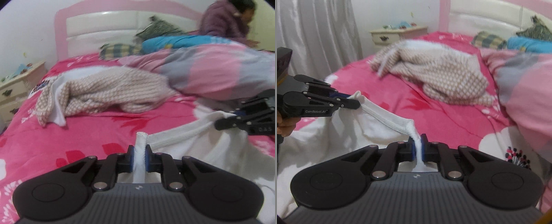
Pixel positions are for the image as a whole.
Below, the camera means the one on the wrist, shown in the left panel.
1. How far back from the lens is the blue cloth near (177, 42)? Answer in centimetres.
approximately 48.3 centimetres
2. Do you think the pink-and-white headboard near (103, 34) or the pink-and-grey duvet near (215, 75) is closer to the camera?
the pink-and-grey duvet
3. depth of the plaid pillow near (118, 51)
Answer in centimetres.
approximately 81.4 centimetres
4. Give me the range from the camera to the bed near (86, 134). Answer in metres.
approximately 0.308 metres
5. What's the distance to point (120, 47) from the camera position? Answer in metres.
approximately 0.838 metres
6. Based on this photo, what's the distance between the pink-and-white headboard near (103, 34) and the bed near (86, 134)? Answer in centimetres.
approximately 95.1 centimetres
